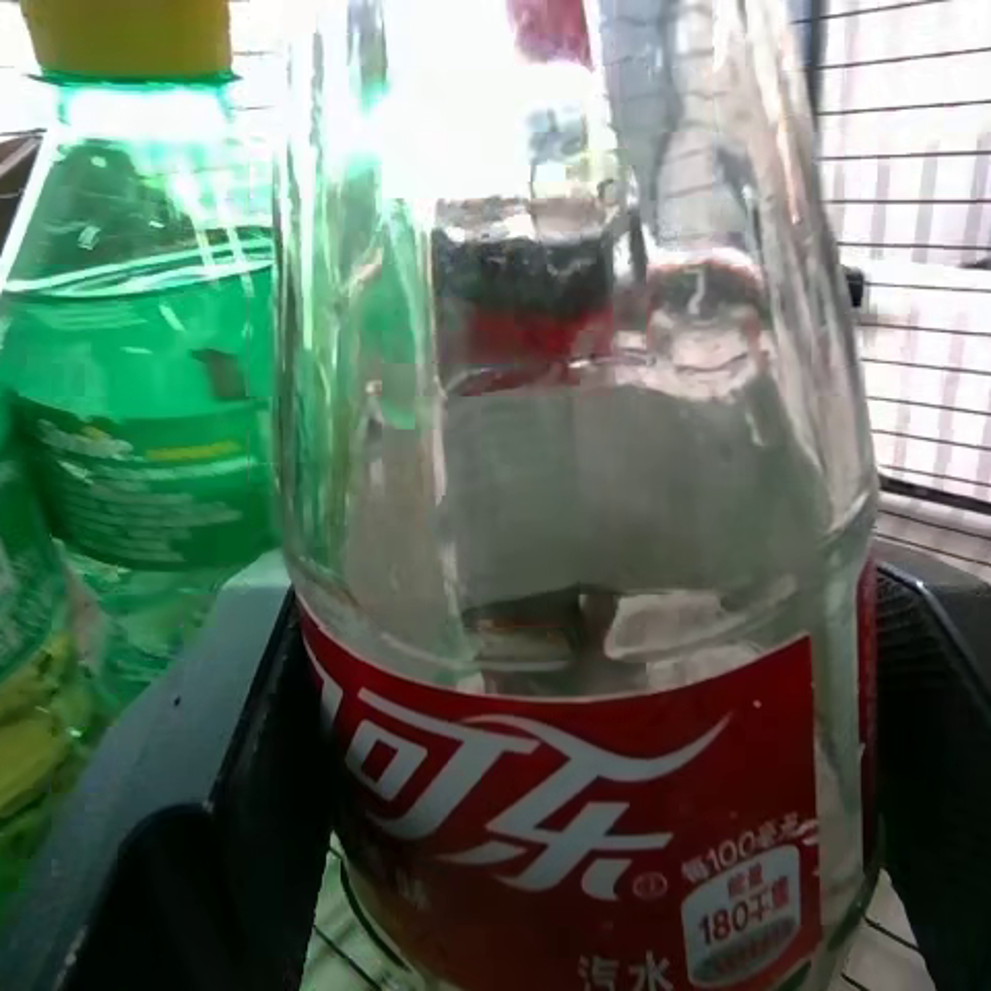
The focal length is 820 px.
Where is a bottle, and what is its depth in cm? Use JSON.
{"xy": [562, 810], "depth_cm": 6.1}
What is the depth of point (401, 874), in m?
0.069
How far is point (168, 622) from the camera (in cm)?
14.1
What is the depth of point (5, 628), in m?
0.114
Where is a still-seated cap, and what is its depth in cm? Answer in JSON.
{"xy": [112, 40], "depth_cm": 10.6}
